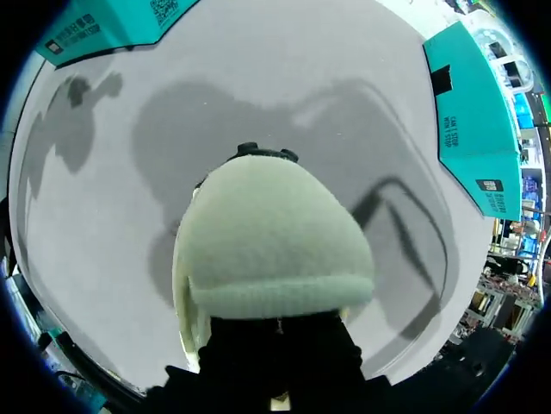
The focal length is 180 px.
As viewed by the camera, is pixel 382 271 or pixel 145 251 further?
pixel 382 271

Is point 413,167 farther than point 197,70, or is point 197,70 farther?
point 413,167

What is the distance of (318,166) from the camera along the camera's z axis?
0.154m

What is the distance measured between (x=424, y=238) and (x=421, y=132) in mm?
143

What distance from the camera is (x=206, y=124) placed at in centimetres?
13.6

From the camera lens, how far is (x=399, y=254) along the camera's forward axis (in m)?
0.178

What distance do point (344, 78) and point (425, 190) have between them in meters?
0.171

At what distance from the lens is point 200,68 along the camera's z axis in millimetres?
130

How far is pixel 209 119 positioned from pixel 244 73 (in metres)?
0.055

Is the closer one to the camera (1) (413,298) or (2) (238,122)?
(2) (238,122)

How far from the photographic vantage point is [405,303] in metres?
0.190

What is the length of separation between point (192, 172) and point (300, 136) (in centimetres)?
9.5

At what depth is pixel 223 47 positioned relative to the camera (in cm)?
13.2

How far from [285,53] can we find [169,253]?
0.223 meters

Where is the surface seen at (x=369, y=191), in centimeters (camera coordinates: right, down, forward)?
(8.9, -0.8, 16.5)

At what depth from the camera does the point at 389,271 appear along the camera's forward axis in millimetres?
177

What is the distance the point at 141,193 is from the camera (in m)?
0.128

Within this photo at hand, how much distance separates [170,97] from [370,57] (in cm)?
23.9

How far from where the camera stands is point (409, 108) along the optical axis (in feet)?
0.572

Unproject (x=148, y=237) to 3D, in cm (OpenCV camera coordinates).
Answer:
(-11.8, 3.5, 13.1)

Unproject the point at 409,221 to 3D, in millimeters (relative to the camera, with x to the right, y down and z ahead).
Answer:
(156, 27, 178)
